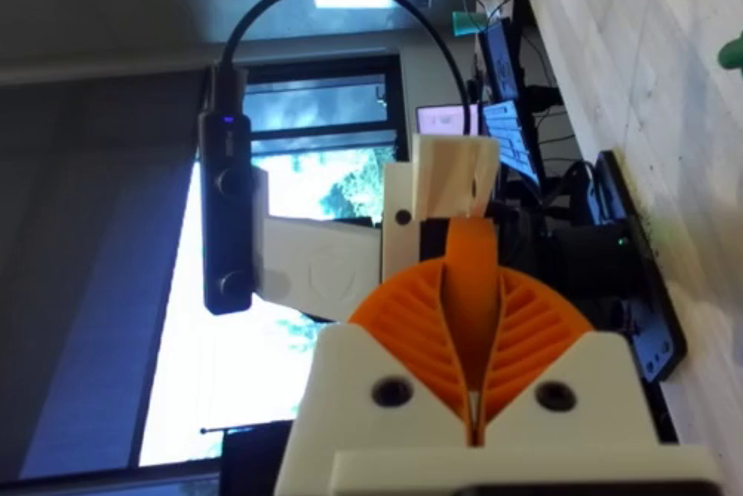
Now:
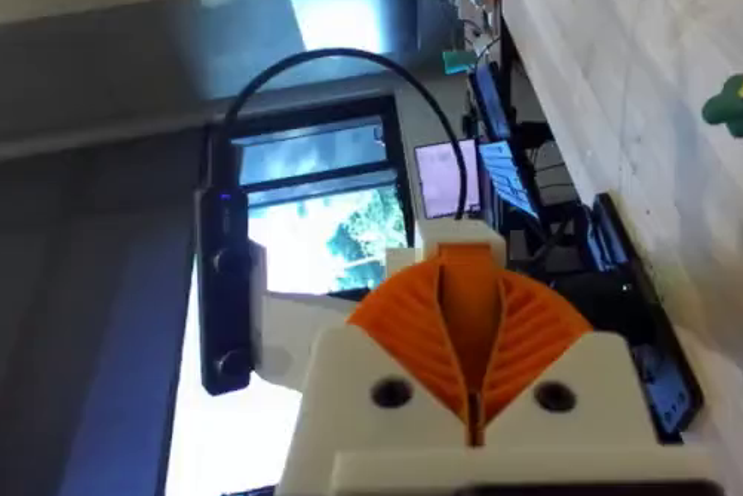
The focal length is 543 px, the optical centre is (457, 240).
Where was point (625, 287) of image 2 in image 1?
[621, 241]
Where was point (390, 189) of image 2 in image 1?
[388, 150]
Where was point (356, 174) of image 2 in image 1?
[355, 132]
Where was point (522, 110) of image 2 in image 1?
[530, 72]
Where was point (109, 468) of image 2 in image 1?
[92, 403]
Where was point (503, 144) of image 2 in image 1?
[508, 104]
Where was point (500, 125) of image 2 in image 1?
[506, 86]
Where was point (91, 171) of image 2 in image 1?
[85, 107]
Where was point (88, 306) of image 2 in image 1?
[77, 243]
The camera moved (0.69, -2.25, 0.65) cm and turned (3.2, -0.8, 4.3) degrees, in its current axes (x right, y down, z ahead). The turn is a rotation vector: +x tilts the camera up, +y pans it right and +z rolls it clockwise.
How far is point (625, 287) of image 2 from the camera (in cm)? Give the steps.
In image 1: (621, 241)
Lens distortion: small
With the camera's turn undone = (621, 241) rotated by (-3.2, 0.8, -4.3) degrees = (630, 259)
Parallax in y = 259 - 287 = -28 px
Pixels from centre = 259 - 240 = 19 px
Depth = (focal length * move down - pixels from centre * move ahead) / parallax = (543 * (-2.25) - 19 * 0.65) / (-28) = (-1221.75 - 12.35) / (-28) = -1234.1 / (-28) = 44.1 cm
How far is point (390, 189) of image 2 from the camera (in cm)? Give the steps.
In image 1: (388, 150)
Lens distortion: small
With the camera's turn undone = (388, 150) rotated by (-3.2, 0.8, -4.3) degrees = (391, 186)
Parallax in y = 186 - 189 = -3 px, too small to triangulate
Depth by eye: about 352.1 cm
